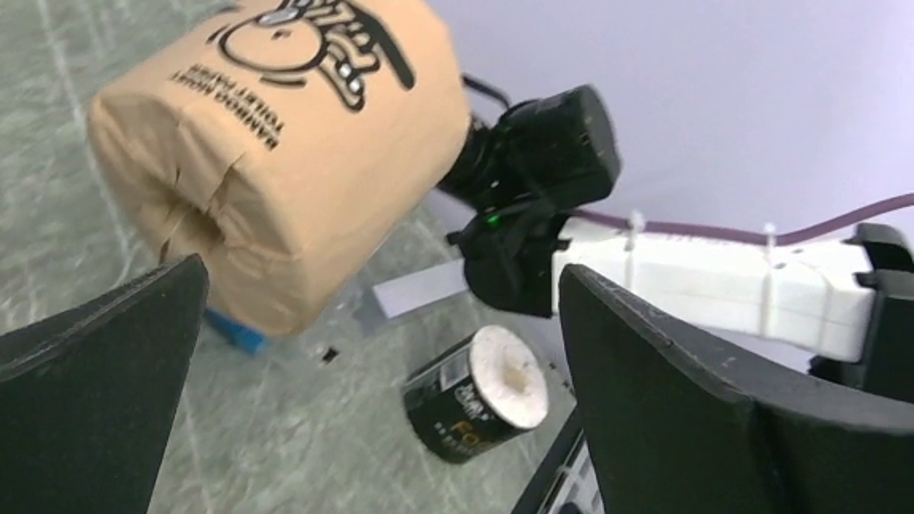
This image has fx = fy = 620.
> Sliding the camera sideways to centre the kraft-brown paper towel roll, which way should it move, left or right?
left
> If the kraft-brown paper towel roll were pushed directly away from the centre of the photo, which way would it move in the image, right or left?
left
